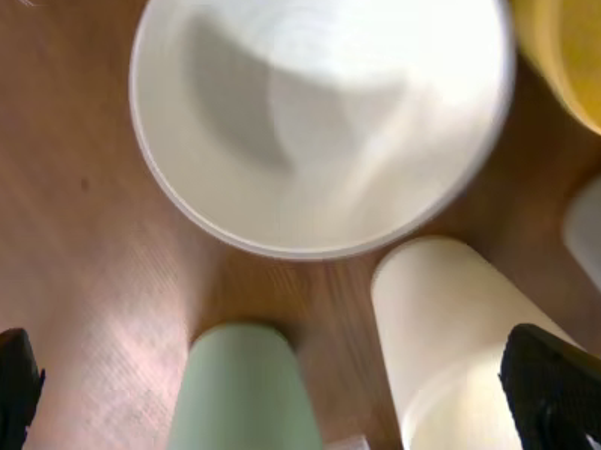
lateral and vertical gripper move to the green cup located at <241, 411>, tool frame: Left: 0.013 metres / down: 0.101 metres.
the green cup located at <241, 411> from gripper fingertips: 0.122 metres.
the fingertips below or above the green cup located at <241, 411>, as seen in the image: Above.
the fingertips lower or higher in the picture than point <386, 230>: Lower.
